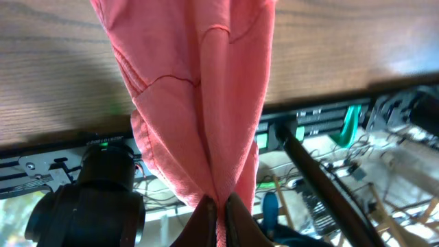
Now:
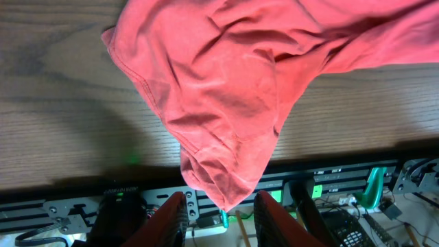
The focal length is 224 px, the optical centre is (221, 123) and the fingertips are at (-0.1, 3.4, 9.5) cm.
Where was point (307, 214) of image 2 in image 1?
[293, 149]
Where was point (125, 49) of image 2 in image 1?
out of view
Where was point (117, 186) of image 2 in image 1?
[100, 136]
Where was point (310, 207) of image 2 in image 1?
[295, 144]
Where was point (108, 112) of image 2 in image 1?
[84, 53]
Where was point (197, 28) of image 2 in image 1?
out of view
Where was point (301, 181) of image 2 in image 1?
[285, 122]
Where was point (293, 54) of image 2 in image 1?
out of view
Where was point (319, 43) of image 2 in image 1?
out of view
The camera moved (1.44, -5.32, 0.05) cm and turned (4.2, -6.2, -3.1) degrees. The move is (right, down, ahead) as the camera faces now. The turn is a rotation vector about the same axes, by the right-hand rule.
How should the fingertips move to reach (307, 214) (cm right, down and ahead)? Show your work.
Match in image 1: (293, 149)
Lens distortion: small
Corrected for the turn = (293, 149) rotated by (-4.2, 6.2, 3.1) degrees = (320, 172)
Shift in y = 172 − 214 = -42 px
Pixels from centre = 172 − 123 = 49 px
Depth = (focal length × move down − pixels from centre × move ahead) ÷ shift = (224 × (-5.32) − 49 × 0.05) ÷ (-42) = (-1191.68 − 2.45) ÷ (-42) = -1194.13 ÷ (-42) = 28.4 cm
Right of the camera ≈ 11.0 cm
Down from the camera ≈ 11.6 cm
From the fingertips = (right, down, depth) − fingertips = (11.0, 11.6, 28.4) − (-0.1, 3.4, 9.5) = (11.1, 8.2, 18.9) cm
Between the fingers? no
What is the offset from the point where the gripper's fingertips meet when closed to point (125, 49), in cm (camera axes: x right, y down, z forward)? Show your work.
Match in image 1: out of view, so can't triangulate
Depth ≈ 22.0 cm
Right of the camera ≈ -9.5 cm
Down from the camera ≈ -7.4 cm
From the fingertips = (right, down, depth) − fingertips = (-9.5, -7.4, 22.0) − (-0.1, 3.4, 9.5) = (-9.4, -10.8, 12.5) cm
Between the fingers? no
